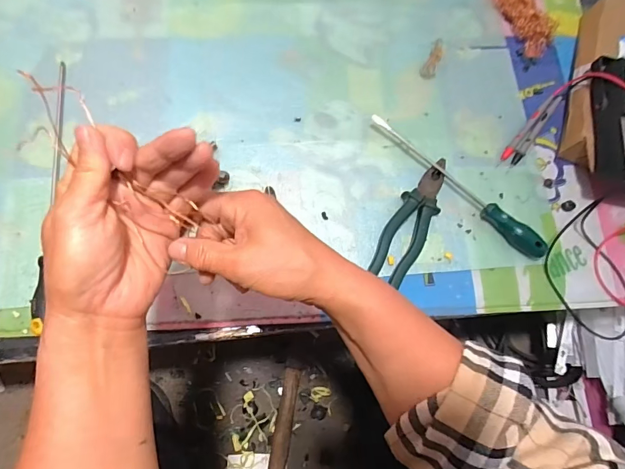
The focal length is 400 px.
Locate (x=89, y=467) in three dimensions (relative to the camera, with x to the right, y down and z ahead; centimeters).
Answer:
(-13.1, 13.6, 22.5)

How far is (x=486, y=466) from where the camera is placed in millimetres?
246

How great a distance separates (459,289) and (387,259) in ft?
0.332

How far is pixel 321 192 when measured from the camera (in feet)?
1.808

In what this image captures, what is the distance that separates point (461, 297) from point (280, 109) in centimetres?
36.0

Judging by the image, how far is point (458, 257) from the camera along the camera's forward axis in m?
0.547

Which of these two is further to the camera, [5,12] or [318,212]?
[5,12]

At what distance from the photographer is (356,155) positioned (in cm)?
57.2

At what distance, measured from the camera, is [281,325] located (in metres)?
0.503

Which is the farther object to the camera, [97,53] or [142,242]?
[97,53]

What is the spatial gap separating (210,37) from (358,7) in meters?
0.240

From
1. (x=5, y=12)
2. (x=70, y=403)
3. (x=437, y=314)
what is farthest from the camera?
(x=5, y=12)

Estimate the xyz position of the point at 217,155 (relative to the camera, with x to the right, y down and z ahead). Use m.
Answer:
(-0.133, -0.110, 0.553)

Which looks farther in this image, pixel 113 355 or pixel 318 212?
pixel 318 212

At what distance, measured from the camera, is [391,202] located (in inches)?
21.85

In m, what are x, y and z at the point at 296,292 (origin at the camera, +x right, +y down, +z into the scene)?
(-0.011, 0.039, 0.265)

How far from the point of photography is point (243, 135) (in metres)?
0.562

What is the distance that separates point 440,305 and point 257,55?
17.71 inches

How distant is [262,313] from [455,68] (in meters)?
0.465

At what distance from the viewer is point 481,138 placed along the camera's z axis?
1.968 feet

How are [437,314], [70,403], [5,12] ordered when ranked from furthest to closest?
[5,12] → [437,314] → [70,403]

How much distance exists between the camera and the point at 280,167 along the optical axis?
0.550m

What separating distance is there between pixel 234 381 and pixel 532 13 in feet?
2.597
